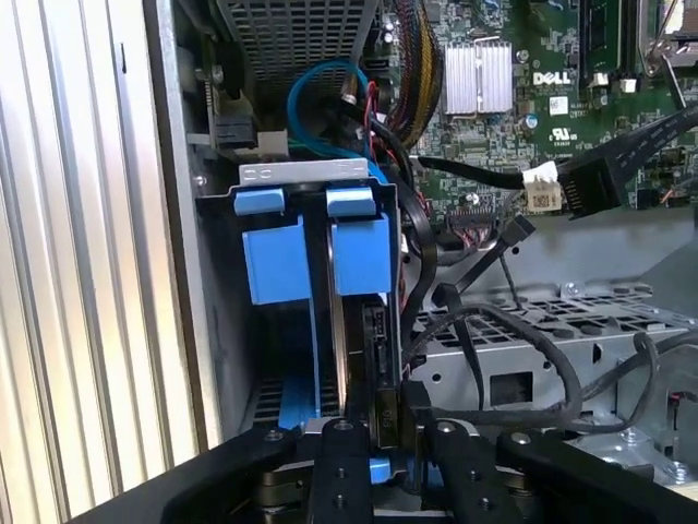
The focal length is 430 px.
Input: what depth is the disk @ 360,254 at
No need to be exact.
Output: Approx. 15 centimeters
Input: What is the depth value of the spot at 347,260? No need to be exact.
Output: Approx. 15 centimeters
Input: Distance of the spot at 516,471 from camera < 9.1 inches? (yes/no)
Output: Yes
